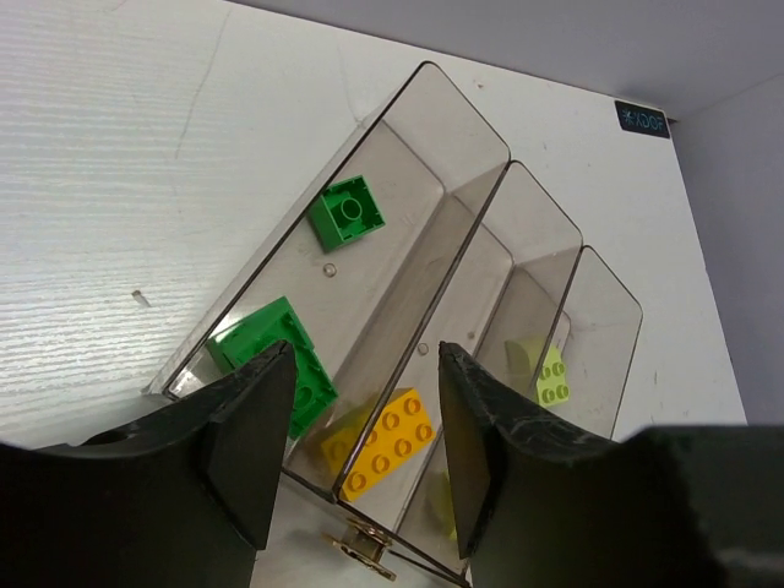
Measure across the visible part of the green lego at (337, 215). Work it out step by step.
True span ≈ 3.7 cm
Edges: (314, 227), (372, 198)
Span in the image = √((372 - 314)² + (227 - 198)²) = 65 px
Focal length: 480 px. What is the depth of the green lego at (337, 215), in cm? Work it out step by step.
Distance from the camera = focal length · true span / span in the image = 480 · 3.7 / 65 = 27.3 cm
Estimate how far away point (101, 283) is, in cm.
21.6
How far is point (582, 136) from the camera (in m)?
0.458
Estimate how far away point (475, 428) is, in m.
0.087
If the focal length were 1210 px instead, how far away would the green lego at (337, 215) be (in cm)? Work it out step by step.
Distance from the camera = focal length · true span / span in the image = 1210 · 3.7 / 65 = 68.9 cm
